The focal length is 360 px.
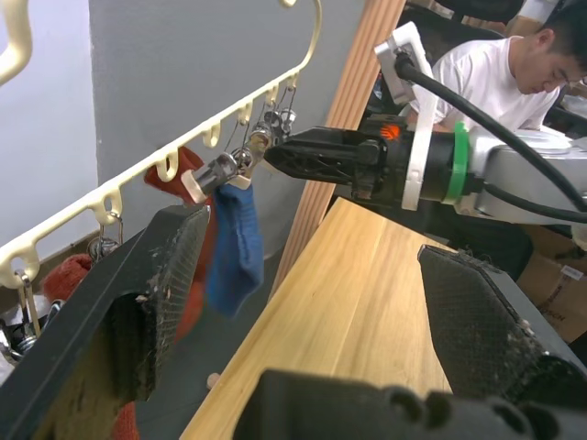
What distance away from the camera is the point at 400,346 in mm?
396

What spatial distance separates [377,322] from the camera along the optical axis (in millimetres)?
421

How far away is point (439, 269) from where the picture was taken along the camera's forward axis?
99 mm

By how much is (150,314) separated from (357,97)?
0.44 meters

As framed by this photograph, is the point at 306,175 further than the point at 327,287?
No

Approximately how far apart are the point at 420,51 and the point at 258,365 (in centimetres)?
31.0

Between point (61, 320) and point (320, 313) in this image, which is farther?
point (320, 313)

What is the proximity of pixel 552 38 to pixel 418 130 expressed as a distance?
3.038 feet

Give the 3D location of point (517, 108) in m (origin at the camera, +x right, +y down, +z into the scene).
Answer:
(0.613, -0.303, 0.959)

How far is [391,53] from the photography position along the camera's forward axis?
0.707ft

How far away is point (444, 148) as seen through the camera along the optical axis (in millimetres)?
231

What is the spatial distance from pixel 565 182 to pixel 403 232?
1.193 ft

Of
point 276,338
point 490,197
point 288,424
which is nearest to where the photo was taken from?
point 288,424

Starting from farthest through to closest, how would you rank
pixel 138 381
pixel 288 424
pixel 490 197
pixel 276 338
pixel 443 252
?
pixel 276 338 > pixel 490 197 > pixel 443 252 > pixel 138 381 > pixel 288 424

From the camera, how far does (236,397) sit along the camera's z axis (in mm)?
338

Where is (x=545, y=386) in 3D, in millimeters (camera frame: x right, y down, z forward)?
(46, 30, 64)

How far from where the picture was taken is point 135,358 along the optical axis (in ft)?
0.23

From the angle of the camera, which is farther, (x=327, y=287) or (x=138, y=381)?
(x=327, y=287)

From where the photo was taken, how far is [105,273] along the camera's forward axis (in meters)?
0.07

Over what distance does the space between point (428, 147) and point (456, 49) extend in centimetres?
91.5

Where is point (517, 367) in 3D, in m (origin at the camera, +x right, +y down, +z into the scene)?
(0.042, 0.027, 0.066)

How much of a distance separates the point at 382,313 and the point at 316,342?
0.302 ft

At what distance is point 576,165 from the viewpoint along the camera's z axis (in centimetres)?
19.9
